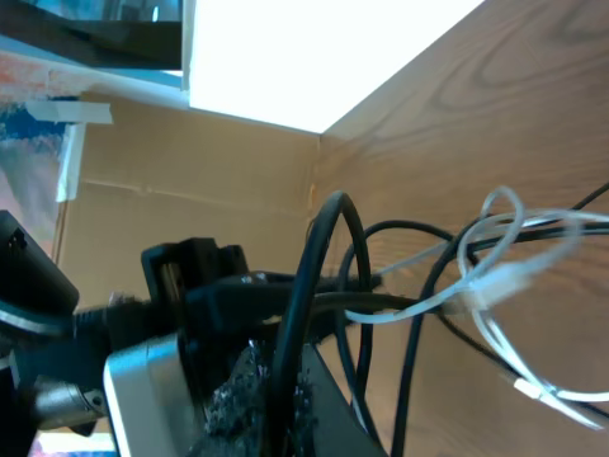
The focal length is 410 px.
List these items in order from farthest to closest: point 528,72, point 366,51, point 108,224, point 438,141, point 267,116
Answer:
point 267,116 > point 108,224 > point 366,51 > point 438,141 > point 528,72

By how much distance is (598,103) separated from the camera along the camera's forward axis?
365mm

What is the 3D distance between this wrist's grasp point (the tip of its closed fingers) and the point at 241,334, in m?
0.095

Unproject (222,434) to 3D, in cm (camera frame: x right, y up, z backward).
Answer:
(-1.2, -3.1, -6.1)

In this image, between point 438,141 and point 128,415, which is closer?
point 128,415

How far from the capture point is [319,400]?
70 mm

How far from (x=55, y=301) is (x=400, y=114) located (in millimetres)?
610

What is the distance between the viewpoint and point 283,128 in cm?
107.9

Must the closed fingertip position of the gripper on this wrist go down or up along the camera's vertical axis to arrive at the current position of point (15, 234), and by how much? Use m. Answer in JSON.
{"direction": "up", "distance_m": 0.031}

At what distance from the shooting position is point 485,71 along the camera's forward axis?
50.7 centimetres

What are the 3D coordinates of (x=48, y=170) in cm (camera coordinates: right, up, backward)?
(-59.6, 13.5, -90.4)

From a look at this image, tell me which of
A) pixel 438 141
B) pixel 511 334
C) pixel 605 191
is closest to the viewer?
pixel 605 191

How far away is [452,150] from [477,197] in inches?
3.49

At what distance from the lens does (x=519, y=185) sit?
16.97 inches

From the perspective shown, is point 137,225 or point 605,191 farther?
point 137,225

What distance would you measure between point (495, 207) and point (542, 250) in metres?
0.077

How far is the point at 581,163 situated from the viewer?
14.58 inches

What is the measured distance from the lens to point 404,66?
27.83 inches

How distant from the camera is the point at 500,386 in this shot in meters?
0.416

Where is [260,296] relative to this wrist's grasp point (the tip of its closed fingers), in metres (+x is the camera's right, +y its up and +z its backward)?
(-0.011, 0.004, -0.087)

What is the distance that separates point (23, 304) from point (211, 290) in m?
0.097

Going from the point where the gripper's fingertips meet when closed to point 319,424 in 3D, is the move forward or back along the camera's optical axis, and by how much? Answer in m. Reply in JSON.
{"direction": "back", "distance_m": 0.031}

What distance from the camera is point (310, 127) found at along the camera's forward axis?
107.5 centimetres

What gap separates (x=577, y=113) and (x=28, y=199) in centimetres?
101.1

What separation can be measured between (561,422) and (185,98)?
95.5 centimetres

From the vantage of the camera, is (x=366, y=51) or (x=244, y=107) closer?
(x=366, y=51)

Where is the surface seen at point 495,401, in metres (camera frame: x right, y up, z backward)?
(0.185, -0.169, -0.418)
